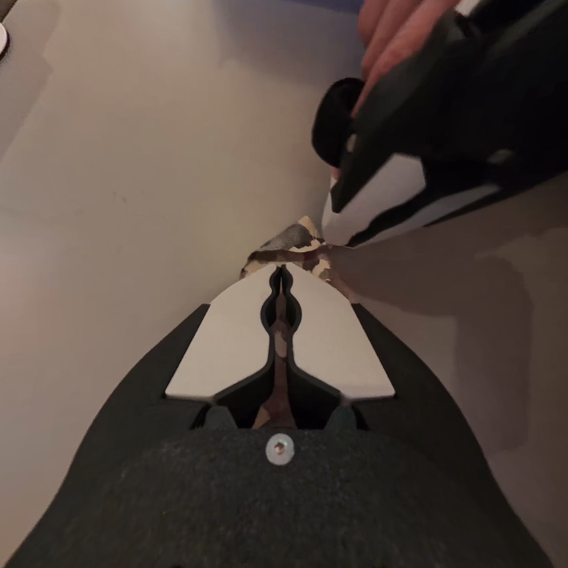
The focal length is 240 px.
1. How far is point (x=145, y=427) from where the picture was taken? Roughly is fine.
0.06 m
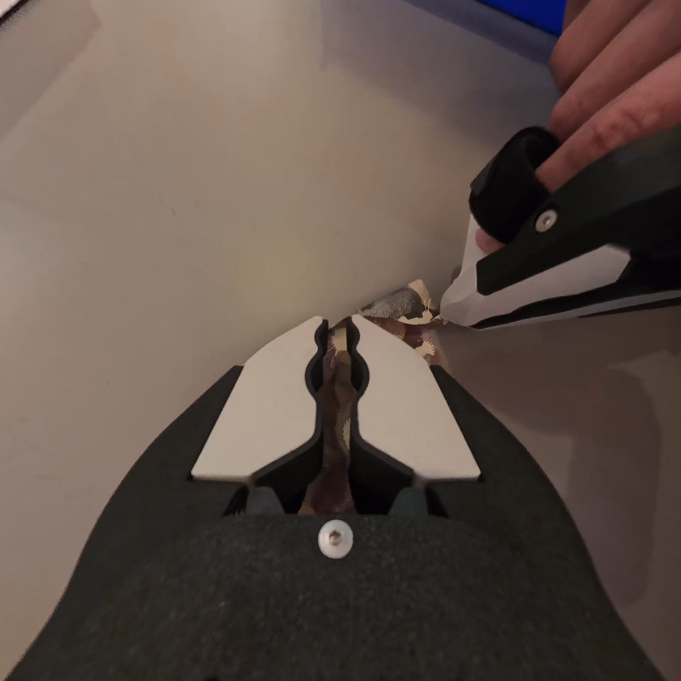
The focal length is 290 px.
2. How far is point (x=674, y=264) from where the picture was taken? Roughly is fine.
0.09 m
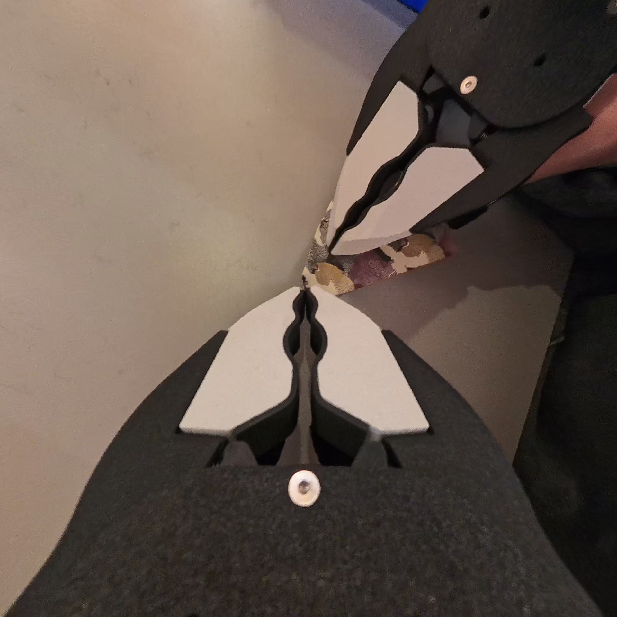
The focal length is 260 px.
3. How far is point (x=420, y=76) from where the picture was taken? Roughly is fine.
0.12 m
